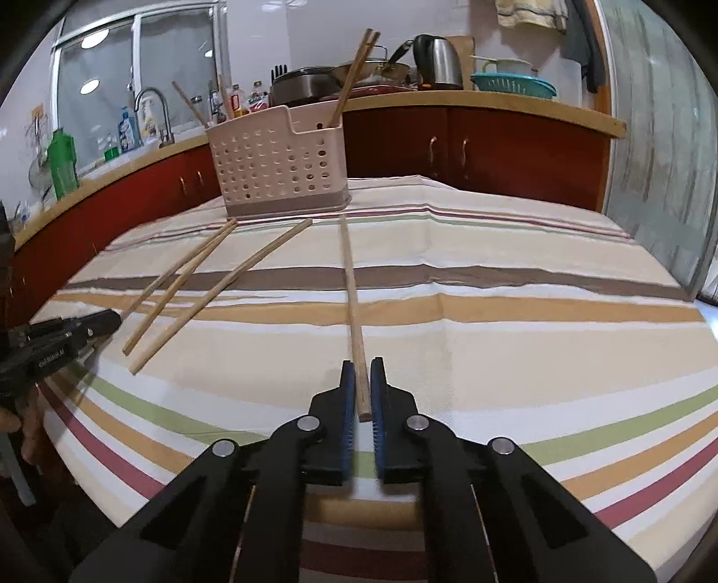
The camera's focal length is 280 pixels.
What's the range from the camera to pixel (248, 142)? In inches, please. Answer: 11.2 inches.
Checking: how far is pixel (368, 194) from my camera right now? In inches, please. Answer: 14.6 inches.
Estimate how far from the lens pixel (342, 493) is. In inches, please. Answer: 3.4 inches.
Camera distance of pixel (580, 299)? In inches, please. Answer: 6.1 inches.
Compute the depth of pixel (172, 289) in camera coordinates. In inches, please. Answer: 8.3 inches.
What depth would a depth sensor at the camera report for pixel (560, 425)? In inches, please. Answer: 3.6 inches.
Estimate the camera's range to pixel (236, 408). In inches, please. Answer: 4.7 inches.
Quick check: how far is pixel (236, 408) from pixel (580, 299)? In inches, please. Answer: 9.1 inches.
